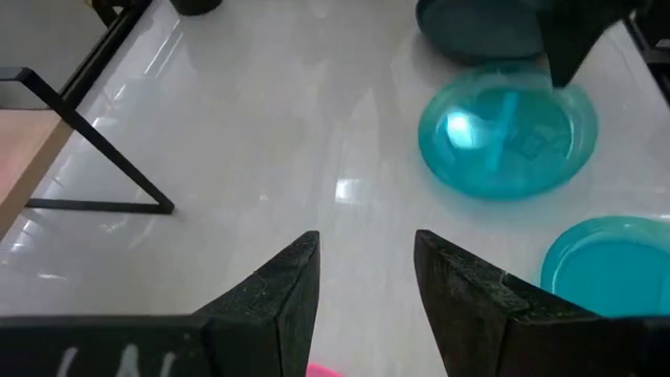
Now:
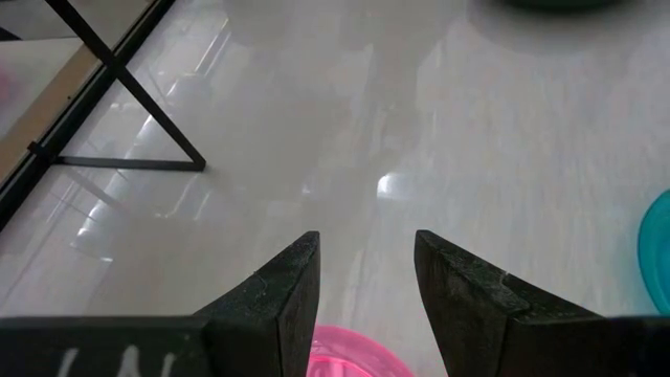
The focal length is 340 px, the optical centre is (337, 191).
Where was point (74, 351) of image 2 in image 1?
on the gripper
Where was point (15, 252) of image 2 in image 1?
out of view
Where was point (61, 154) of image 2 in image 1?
hidden
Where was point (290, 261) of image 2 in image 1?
on the gripper
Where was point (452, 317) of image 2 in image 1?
on the gripper
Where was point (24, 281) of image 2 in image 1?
out of view
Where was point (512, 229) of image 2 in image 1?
hidden
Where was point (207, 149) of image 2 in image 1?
[174, 191]
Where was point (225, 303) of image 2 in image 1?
on the gripper
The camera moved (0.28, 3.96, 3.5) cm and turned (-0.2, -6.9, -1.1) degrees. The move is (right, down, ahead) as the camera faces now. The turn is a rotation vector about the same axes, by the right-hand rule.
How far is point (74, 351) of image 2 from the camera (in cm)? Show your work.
Same point in image 1: it moves with the camera, so can't triangulate
Depth ≈ 3.6 cm
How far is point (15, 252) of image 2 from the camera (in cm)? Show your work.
Same point in image 1: out of view, so can't triangulate
Depth ≈ 32.3 cm
